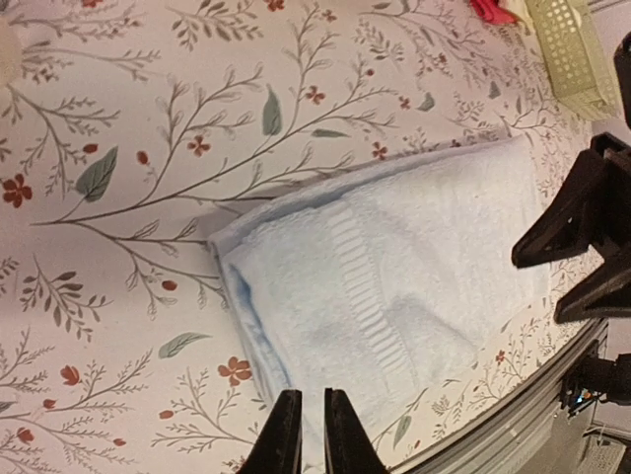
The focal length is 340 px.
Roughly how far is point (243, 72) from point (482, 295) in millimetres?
264

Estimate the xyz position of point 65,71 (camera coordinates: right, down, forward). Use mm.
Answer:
(-142, -93, 142)

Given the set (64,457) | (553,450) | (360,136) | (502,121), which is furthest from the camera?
(553,450)

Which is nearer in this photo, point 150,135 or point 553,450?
point 150,135

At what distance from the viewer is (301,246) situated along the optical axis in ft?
0.62

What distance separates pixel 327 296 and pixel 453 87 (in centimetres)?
23.5

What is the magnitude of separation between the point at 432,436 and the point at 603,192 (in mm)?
252

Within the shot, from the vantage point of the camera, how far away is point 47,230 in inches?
5.53

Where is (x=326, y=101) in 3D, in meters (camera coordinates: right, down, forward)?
(0.010, -0.090, 0.220)

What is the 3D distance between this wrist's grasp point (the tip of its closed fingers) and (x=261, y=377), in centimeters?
10.7

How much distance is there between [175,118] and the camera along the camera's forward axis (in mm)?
174

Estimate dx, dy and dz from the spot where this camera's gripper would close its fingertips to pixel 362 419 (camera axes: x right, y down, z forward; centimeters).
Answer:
(3.6, 8.5, 12.6)

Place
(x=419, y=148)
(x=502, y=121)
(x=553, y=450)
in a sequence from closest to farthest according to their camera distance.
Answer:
(x=419, y=148)
(x=502, y=121)
(x=553, y=450)

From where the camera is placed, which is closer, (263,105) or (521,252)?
(521,252)

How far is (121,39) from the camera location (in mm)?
157

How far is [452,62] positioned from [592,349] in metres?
0.59

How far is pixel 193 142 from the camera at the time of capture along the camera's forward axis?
0.18 meters

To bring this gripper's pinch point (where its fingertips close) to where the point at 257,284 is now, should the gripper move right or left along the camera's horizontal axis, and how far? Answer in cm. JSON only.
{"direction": "left", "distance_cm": 3.0}

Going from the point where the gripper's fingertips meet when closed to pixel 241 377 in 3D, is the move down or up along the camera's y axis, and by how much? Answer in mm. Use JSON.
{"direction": "down", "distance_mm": 35}

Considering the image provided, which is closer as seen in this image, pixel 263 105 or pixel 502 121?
pixel 263 105

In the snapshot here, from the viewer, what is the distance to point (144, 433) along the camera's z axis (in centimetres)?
15.7

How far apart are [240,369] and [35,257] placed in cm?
13.4

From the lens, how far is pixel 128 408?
155 millimetres

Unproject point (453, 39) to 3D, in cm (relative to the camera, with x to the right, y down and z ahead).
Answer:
(14.8, -20.3, 29.4)

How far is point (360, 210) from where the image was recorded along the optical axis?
0.21 metres

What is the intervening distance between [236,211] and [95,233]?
3.20 inches

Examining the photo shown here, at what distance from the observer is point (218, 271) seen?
0.18 meters
